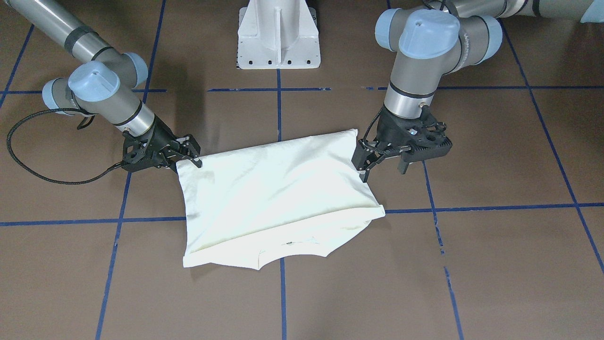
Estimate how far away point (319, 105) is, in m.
0.978
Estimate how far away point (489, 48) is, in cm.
51.8
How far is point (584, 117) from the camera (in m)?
1.012
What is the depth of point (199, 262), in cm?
74.8
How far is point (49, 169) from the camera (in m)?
0.855
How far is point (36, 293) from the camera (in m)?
0.734
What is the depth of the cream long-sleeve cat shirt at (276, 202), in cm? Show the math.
Endpoints: (184, 218), (369, 186)
Physical span ~ 47.9 cm
Apparent span = sqrt((369 - 184)**2 + (218 - 186)**2) = 188 px
Focal length ~ 330 px
Depth = focal length * physical span / apparent span = 330 * 47.9 / 188 = 84.1 cm
